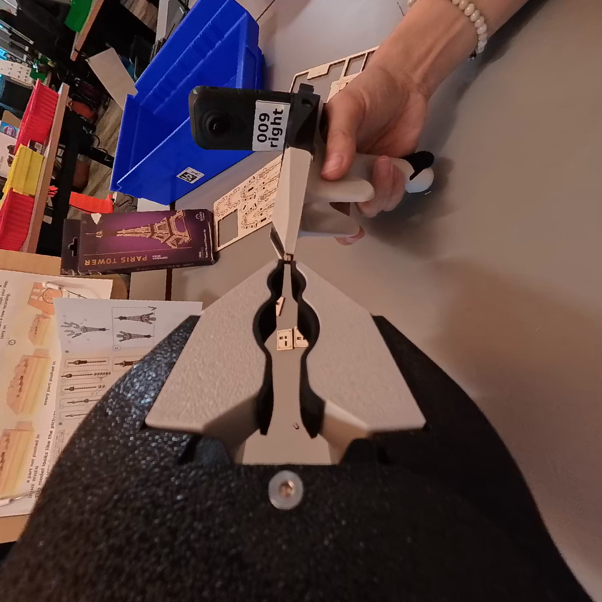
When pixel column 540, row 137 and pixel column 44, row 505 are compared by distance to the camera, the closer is pixel column 44, row 505.
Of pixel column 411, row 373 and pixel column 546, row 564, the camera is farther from pixel column 411, row 373.
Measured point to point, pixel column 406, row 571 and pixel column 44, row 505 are sixty-one millimetres apart.
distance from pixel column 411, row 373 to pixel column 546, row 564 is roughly thirty-nine millimetres
